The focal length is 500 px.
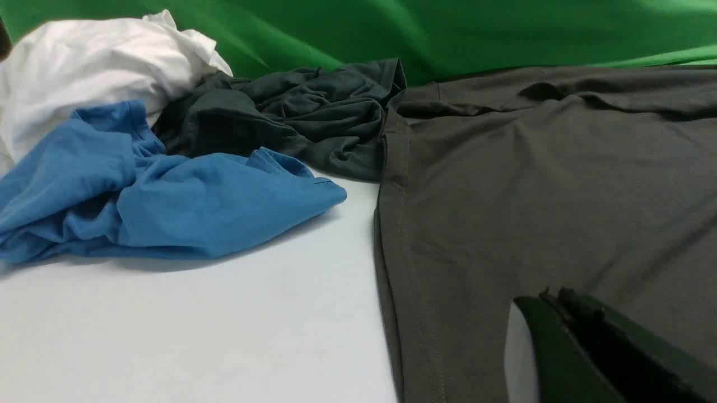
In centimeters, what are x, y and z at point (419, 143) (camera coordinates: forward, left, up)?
(51.5, -6.0, 6.6)

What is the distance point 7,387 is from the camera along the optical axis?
11.95 inches

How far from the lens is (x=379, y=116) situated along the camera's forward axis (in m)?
0.52

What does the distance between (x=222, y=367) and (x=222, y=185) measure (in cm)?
15.1

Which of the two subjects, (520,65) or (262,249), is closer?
(262,249)

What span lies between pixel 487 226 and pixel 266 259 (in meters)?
0.17

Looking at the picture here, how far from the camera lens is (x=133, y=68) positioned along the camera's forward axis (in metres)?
0.52

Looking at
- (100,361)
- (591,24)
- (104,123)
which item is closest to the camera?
(100,361)

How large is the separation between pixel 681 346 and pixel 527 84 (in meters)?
0.40

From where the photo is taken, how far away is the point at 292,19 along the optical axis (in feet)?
1.97

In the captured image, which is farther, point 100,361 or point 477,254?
point 477,254

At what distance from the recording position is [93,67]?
1.649 ft

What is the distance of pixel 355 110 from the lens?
518 millimetres

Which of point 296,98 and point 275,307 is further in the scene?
point 296,98

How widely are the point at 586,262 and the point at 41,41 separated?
1.753 feet

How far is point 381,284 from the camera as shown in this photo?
13.85 inches

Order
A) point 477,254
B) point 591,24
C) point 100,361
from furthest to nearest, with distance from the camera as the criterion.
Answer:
point 591,24 → point 477,254 → point 100,361

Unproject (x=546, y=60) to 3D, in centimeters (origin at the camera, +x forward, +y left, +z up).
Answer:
(66.7, -24.4, 19.4)

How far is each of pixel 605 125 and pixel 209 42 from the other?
1.428 feet

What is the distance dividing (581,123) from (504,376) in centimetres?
35.3

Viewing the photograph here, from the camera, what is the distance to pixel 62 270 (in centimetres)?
39.5

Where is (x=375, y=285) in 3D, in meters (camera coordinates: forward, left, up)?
(0.353, -0.010, -0.054)

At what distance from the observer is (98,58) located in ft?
1.65
